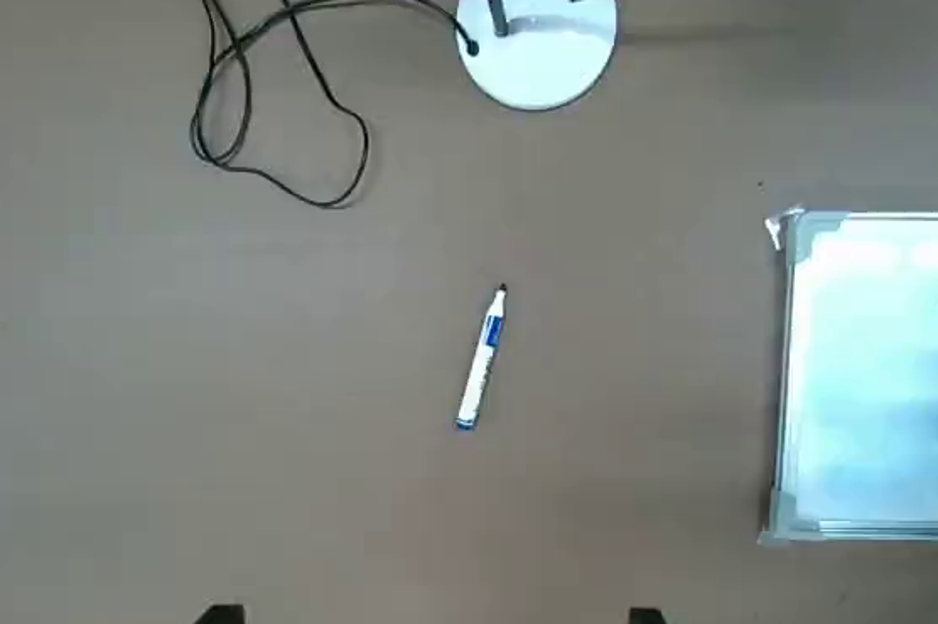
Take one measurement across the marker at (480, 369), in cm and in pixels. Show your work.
Real size ≈ 13.6 cm
Endpoints: (464, 428), (504, 283)
Size in pixels = √((504 - 464)² + (428 - 283)²) = 150 px
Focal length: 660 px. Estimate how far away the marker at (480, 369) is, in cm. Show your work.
Distance = focal length · real size / size in pixels = 660 · 13.6 / 150 = 59.8 cm
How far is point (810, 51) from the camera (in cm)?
56.4
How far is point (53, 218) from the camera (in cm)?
60.8
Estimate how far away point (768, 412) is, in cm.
60.1
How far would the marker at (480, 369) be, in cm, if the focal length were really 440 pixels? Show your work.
Distance = focal length · real size / size in pixels = 440 · 13.6 / 150 = 39.9 cm
